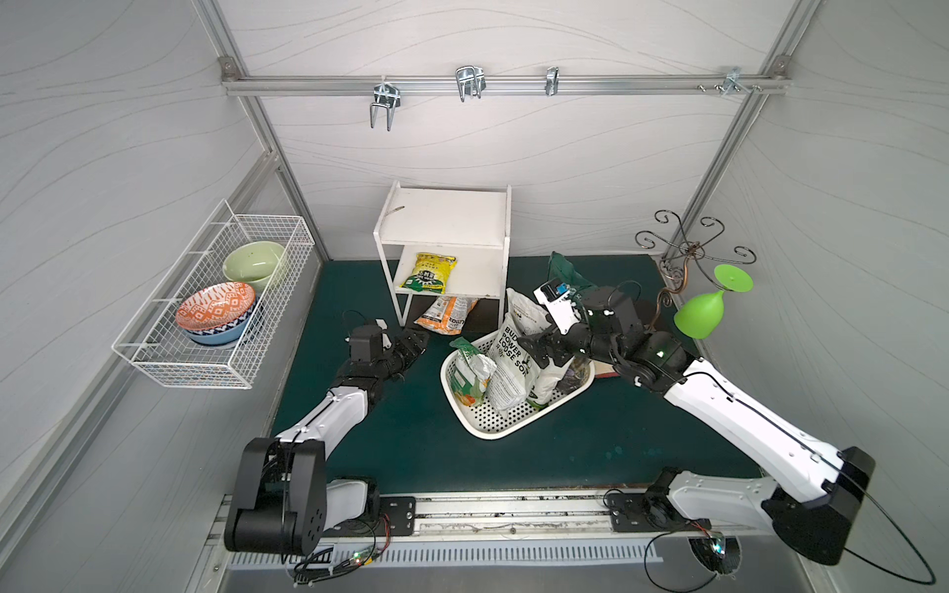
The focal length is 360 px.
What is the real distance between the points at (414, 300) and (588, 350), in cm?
64.9
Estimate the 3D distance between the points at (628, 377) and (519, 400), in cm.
36.9
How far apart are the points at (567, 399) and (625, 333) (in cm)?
36.3
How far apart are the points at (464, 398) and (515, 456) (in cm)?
17.5
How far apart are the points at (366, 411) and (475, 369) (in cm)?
25.4
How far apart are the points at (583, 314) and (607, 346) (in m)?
0.072
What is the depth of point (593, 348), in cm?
58.3
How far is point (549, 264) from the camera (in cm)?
81.8
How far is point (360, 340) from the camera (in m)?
0.684
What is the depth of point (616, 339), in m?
0.523
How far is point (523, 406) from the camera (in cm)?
90.2
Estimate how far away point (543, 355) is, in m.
0.636
